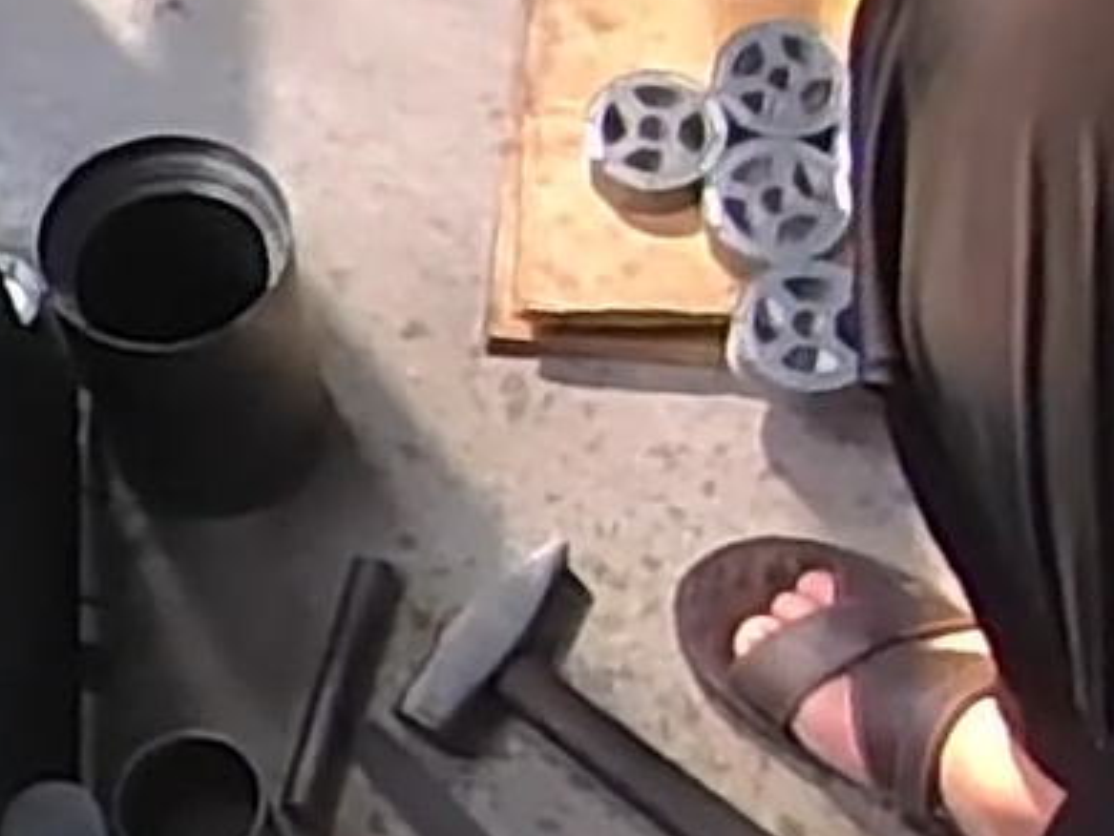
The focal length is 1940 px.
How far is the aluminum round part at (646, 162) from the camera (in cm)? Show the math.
Endpoints: (655, 69), (655, 234)
Actual size ≈ 9.0 cm
Apparent size = 234 − 69 = 165 px
Depth = focal length × actual size / apparent size = 1940 × 9.0 / 165 = 105.8 cm
